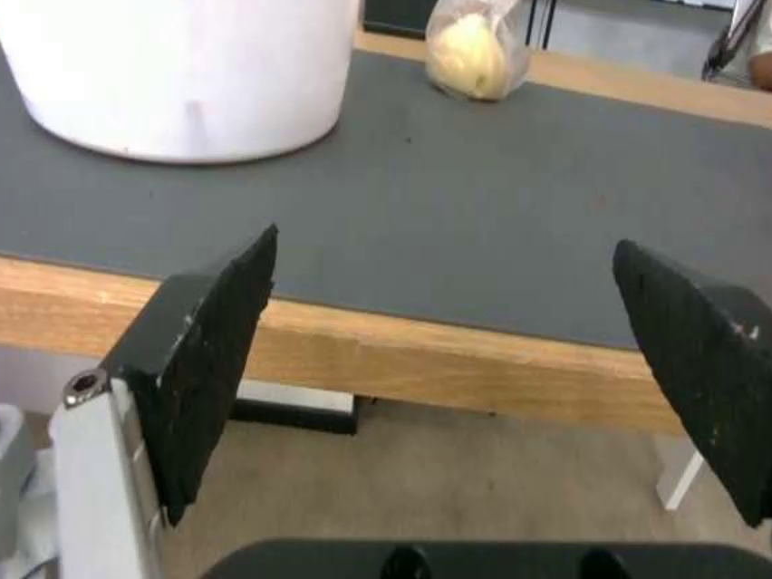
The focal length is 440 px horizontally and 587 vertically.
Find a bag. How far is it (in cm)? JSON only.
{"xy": [478, 56], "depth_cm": 41.6}
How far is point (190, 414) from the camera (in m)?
0.086
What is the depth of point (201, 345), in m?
0.090
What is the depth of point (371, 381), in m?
0.193
